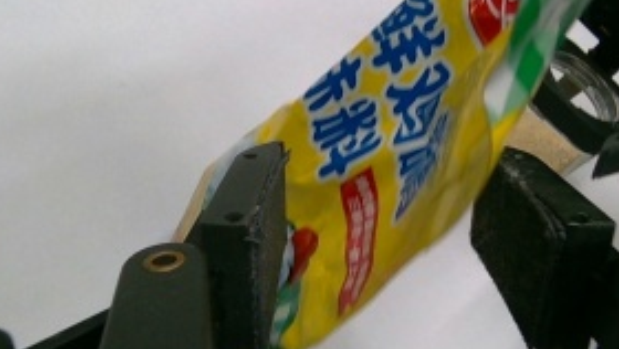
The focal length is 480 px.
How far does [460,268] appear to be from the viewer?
283 mm

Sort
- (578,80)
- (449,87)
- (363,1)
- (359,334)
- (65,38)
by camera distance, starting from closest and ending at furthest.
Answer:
1. (449,87)
2. (359,334)
3. (65,38)
4. (578,80)
5. (363,1)

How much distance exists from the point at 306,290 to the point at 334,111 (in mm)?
51

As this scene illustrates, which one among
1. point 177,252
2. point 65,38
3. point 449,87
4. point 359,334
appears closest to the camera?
point 177,252

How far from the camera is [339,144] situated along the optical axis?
13.6cm

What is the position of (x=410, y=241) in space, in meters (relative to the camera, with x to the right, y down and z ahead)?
(0.026, 0.017, 0.121)

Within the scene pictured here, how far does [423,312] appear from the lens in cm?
25.7

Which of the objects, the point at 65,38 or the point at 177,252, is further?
the point at 65,38

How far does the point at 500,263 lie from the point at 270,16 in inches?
10.95

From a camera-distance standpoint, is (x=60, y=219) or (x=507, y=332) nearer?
(x=60, y=219)

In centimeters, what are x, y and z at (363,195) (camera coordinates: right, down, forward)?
(1.4, 0.6, 12.6)

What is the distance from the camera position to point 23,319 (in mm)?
184

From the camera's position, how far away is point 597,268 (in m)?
0.073

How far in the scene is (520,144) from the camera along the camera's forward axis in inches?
11.78

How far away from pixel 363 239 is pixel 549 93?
20.2 centimetres

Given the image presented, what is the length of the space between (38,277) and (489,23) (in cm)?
18.7

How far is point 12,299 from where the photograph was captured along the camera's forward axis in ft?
0.612

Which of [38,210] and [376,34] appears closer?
[376,34]

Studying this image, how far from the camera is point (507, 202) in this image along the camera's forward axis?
3.50 inches

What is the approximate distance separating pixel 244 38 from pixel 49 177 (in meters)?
0.148

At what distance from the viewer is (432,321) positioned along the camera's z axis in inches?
10.08

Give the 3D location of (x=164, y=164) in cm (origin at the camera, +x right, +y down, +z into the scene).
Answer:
(-7.1, -0.5, 24.1)

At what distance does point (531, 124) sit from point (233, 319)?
262 millimetres
